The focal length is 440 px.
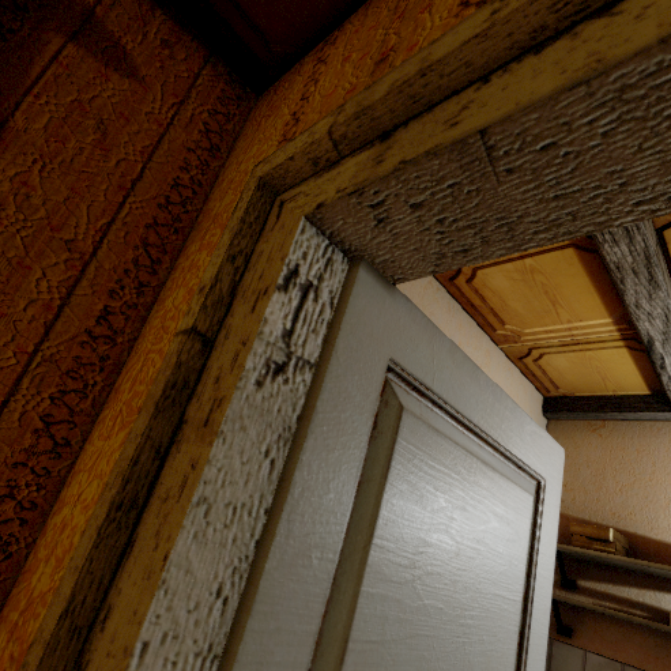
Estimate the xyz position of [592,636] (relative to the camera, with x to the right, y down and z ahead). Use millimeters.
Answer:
(1401, 1637, 2201)

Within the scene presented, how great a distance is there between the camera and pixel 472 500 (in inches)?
39.3

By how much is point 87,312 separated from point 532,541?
1.37 m

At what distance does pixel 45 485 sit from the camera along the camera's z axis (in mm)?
955

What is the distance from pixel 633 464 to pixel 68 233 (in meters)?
2.98

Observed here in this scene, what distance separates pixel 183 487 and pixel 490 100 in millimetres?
645

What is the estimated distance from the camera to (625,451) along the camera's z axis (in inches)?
101

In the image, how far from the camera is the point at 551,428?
294cm

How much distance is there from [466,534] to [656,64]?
89 cm

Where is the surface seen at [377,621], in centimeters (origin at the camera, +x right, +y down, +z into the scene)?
(8, 51, 73)

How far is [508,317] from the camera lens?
7.48 feet

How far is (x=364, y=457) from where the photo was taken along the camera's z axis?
31.1 inches

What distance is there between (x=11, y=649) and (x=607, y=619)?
270 cm

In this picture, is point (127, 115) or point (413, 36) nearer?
point (413, 36)

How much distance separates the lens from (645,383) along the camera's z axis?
2448 mm

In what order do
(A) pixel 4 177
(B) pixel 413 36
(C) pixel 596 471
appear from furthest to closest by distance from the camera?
1. (C) pixel 596 471
2. (A) pixel 4 177
3. (B) pixel 413 36

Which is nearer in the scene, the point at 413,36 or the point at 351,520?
the point at 351,520

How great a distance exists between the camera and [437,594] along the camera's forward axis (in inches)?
33.8

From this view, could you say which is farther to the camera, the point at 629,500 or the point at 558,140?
the point at 629,500

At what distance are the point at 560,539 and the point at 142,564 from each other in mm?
2740

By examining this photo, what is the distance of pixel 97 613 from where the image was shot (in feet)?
1.93

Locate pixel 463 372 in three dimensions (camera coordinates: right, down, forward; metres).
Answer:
(0.31, 0.09, 1.03)

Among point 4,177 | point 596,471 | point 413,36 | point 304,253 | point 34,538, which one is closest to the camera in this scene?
point 304,253
